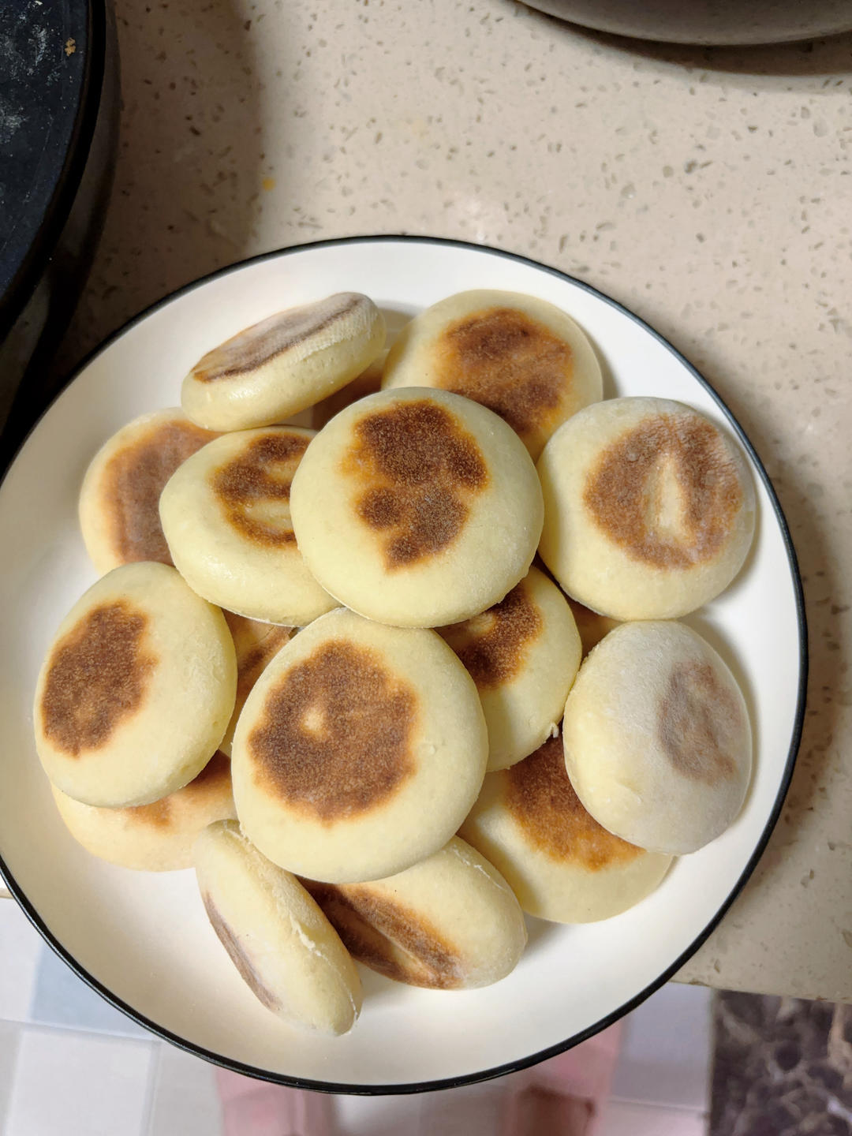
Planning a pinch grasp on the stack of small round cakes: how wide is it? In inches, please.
Around 7.7 inches, I'd say.

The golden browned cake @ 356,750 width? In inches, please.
I'd say 2.8 inches.

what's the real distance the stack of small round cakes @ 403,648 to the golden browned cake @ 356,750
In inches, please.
My estimate is 1.2 inches.

